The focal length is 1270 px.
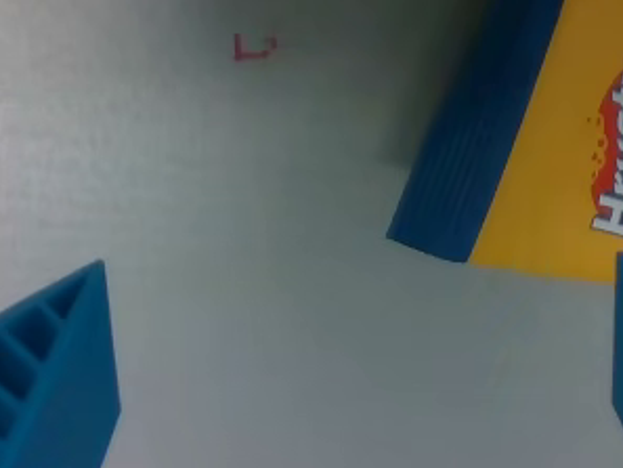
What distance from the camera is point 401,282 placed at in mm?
362

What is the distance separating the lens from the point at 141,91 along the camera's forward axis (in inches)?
13.26

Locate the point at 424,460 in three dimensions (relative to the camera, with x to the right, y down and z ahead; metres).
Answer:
(0.035, 0.069, 0.389)

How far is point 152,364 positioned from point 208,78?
9.0cm

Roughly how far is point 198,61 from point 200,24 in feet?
0.03

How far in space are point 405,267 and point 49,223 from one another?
10.0 centimetres

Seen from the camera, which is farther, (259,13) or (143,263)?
(143,263)

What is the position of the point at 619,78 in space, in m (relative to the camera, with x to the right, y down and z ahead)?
(0.073, -0.037, 0.298)

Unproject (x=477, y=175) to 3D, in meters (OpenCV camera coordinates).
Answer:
(0.040, -0.014, 0.308)

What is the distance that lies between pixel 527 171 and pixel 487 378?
0.09 m

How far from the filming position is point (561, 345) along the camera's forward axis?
371 millimetres

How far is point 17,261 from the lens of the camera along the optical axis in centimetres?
35.9

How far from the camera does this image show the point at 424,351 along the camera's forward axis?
1.222 ft

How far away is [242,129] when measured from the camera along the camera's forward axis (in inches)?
13.45

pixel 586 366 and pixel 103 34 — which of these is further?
pixel 586 366

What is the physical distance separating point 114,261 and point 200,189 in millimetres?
33

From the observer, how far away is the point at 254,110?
0.34 meters

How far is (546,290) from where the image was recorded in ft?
1.19

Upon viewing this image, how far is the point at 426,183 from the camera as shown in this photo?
314 mm
